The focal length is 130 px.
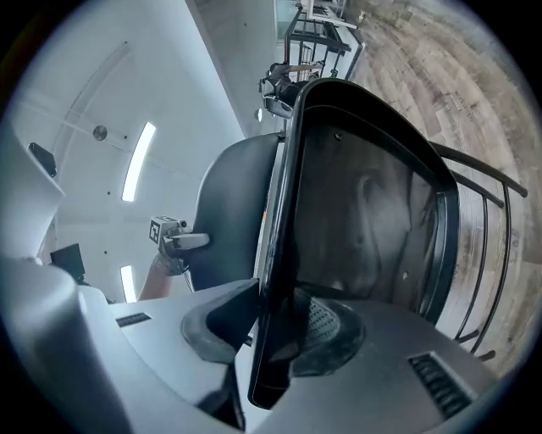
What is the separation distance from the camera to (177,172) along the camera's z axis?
112.10 inches

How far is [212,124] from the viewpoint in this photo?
2.825m

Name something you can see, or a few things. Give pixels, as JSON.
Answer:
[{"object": "thin panel", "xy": [365, 213]}]

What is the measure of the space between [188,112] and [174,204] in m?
2.440

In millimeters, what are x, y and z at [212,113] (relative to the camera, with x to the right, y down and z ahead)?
(-1457, -2469, 2368)

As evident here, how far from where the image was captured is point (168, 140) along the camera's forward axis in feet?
7.282

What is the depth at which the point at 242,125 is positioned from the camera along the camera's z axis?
9.917ft

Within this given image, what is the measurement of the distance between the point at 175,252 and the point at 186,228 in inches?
3.28

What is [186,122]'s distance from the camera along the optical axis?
245.3 cm

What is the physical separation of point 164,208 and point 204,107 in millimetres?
2649

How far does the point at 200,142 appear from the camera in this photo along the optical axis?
10.821ft

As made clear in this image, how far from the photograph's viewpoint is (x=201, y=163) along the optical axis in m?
3.722

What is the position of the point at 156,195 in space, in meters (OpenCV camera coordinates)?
(-2.760, -0.514, 2.366)

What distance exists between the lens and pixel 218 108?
222.7 centimetres
